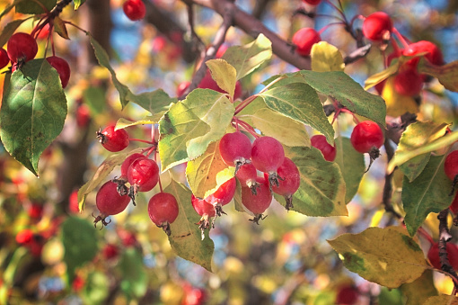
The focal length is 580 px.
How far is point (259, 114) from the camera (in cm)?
21.7
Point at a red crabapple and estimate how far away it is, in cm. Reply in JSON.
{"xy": [287, 181], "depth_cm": 20.7}
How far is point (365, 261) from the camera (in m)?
0.245
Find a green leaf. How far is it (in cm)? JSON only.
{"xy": [340, 92], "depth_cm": 20.8}
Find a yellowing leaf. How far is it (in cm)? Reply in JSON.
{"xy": [382, 255], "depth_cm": 24.8}
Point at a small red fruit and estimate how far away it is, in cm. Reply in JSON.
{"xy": [162, 210], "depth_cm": 22.1}
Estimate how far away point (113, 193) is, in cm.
21.9
